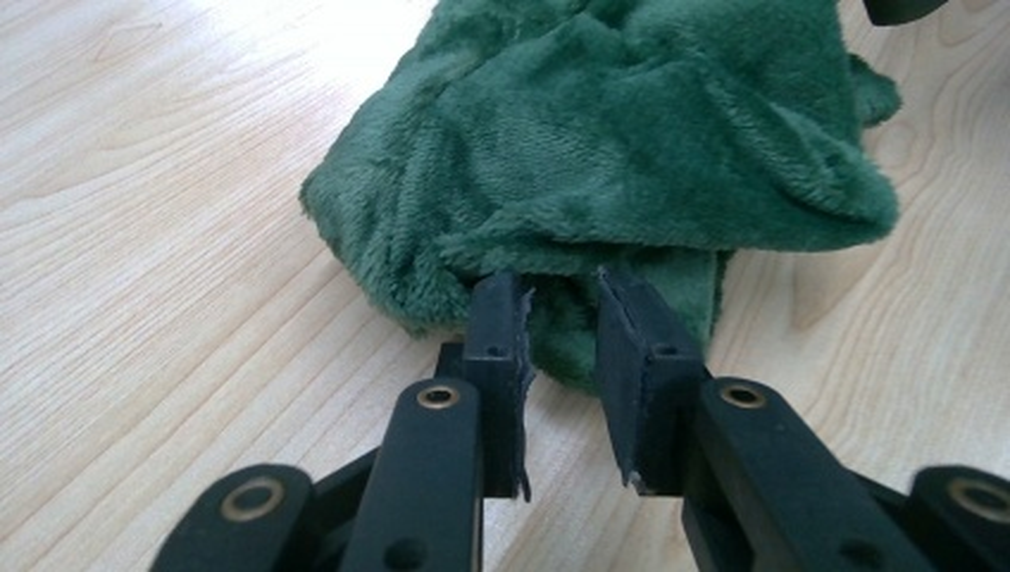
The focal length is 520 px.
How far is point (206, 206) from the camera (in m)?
0.178
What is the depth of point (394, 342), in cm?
15.1
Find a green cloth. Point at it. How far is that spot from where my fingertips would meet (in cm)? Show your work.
Where the fingertips would meet: pixel (549, 320), depth ≈ 11.4 cm
Green cloth: pixel (584, 134), depth ≈ 11.3 cm
Ahead = object depth - fingertip depth = 11.3 - 11.4 = -0.1 cm
Right of the fingertips ≈ 0.8 cm
Down from the fingertips ≈ -4.1 cm
Total distance = sqrt(ahead^2 + right^2 + down^2) = sqrt((-0.1)^2 + 0.8^2 + (-4.1)^2) = 4.2 cm
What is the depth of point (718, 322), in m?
0.150
